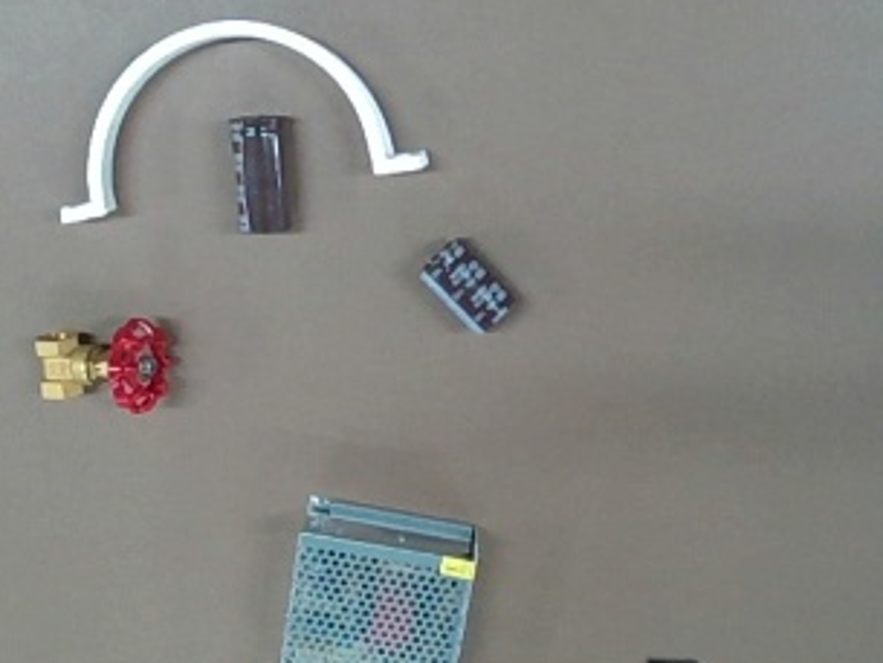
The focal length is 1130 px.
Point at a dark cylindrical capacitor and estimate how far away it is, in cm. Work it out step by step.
Location: (264, 172)
Edge pixels: (259, 118), (267, 234)
Size in the image = sqrt((267 - 259)^2 + (234 - 118)^2) = 116 px
Actual size ≈ 6.1 cm
Distance = focal length * actual size / size in the image = 1130 * 6.1 / 116 = 59.4 cm
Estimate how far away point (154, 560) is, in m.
0.666
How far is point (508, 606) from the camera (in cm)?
65.3
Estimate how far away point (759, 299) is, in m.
0.610
